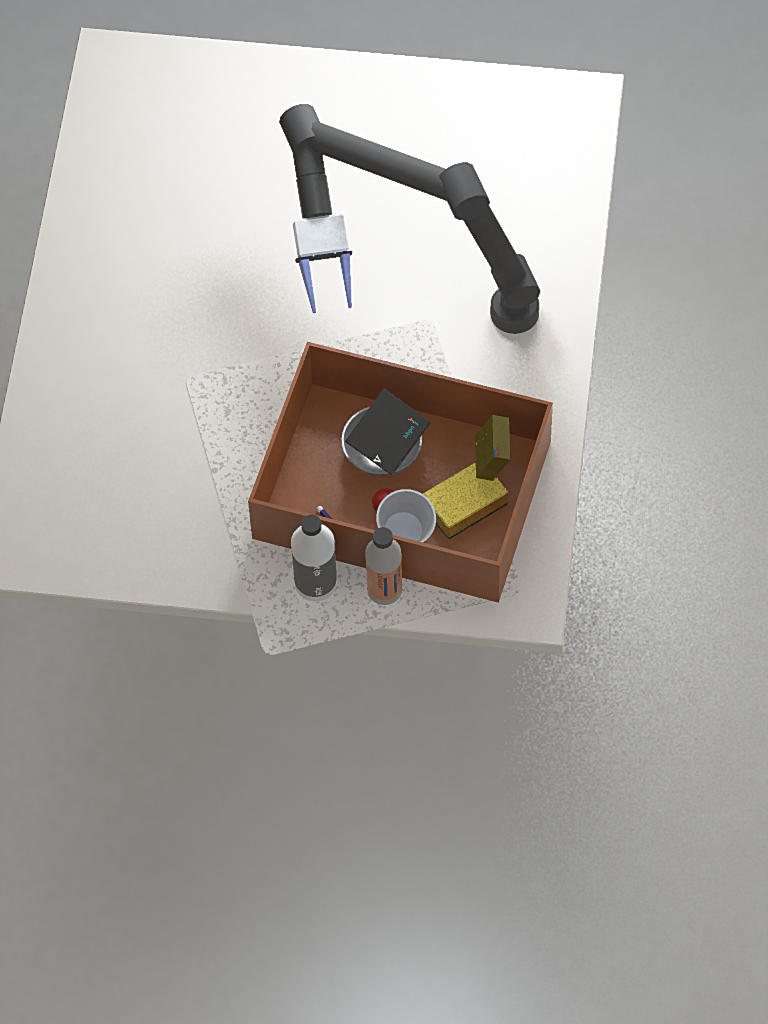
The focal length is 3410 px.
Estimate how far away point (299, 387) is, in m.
5.36
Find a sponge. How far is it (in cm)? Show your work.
Position in the image: (465, 500)
Endpoints: (436, 516), (497, 480)
Size in pixels = sqrt((497 - 436)^2 + (516 - 480)^2) = 71 px
Physical size: about 11.4 cm
Depth = focal length * physical size / size in pixels = 3410 * 11.4 / 71 = 547.5 cm
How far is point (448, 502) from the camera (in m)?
5.29
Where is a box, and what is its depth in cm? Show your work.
Position in the image: (492, 447)
Endpoints: (492, 415), (492, 480)
Size in pixels = 480 - 415 = 65 px
Physical size: about 10.3 cm
Depth = focal length * physical size / size in pixels = 3410 * 10.3 / 65 = 540.4 cm
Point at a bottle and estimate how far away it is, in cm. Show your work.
Position in the image: (314, 560)
Endpoints: (292, 559), (334, 556)
Size in pixels = sqrt((334 - 292)^2 + (559 - 556)^2) = 42 px
Physical size: about 6.4 cm
Depth = focal length * physical size / size in pixels = 3410 * 6.4 / 42 = 519.6 cm
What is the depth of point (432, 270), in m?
5.56
